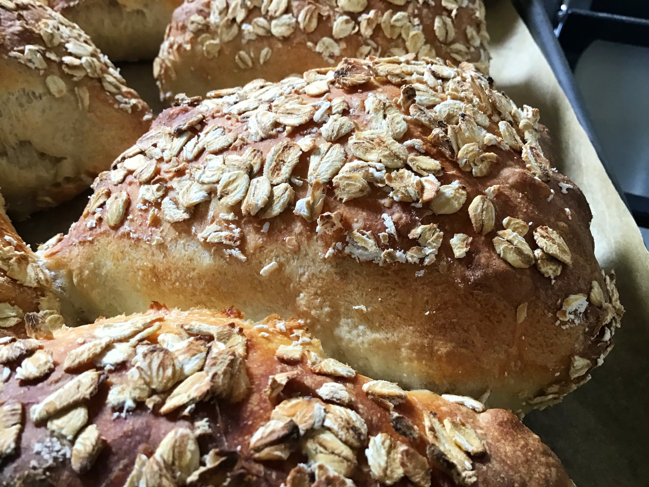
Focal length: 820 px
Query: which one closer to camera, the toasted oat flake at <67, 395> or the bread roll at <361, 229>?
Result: The toasted oat flake.
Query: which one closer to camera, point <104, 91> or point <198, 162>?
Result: Point <198, 162>.
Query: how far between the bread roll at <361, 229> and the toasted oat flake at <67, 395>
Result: 6 cm.
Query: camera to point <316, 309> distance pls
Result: 15 cm.
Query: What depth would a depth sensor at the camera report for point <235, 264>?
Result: 16 cm.
